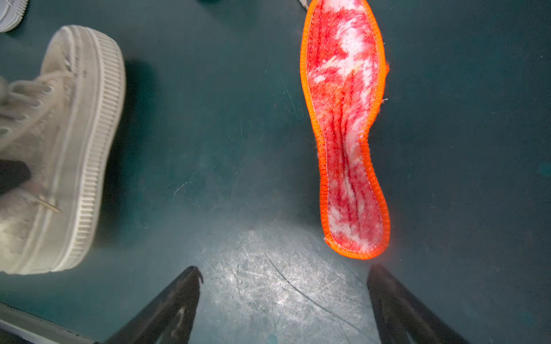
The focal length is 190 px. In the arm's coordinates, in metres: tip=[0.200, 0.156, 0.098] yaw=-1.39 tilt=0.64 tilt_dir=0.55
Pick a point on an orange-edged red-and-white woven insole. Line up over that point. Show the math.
Orange-edged red-and-white woven insole: pixel (343, 65)
Going straight down, the gripper lands at: (308, 240)
Error right in the picture: about 0.035 m
Error up in the picture: about 0.152 m
Picture right, in the arm's axes = (cos(yaw), sin(yaw)) = (cos(-1.39), sin(-1.39)) = (0.180, -0.984)
Picture up, in the arm's axes = (-sin(yaw), cos(yaw)) = (0.984, 0.180)
Move = error right * picture right + error up * picture up = 0.035 * (0.180, -0.984) + 0.152 * (0.984, 0.180) = (0.156, -0.007) m
Target = tip + move = (0.200, 0.156) + (0.156, -0.007) = (0.356, 0.149) m
Distance to move = sqrt(0.156^2 + (-0.007)^2) = 0.156 m
Lined up before the move (within 0.02 m)? 0.156 >= 0.02, so no
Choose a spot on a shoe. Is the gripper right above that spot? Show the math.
Shoe: pixel (60, 111)
Going straight down, the gripper lands at: (308, 240)
Error right in the picture: about -0.256 m
Error up in the picture: about 0.119 m
Picture right, in the arm's axes = (cos(yaw), sin(yaw)) = (cos(-1.39), sin(-1.39)) = (0.180, -0.984)
Picture up, in the arm's axes = (-sin(yaw), cos(yaw)) = (0.984, 0.180)
Move = error right * picture right + error up * picture up = -0.256 * (0.180, -0.984) + 0.119 * (0.984, 0.180) = (0.071, 0.273) m
Target = tip + move = (0.200, 0.156) + (0.071, 0.273) = (0.271, 0.429) m
Distance to move = sqrt(0.071^2 + 0.273^2) = 0.282 m
Lined up (within 0.02 m)? 0.282 >= 0.02, so no
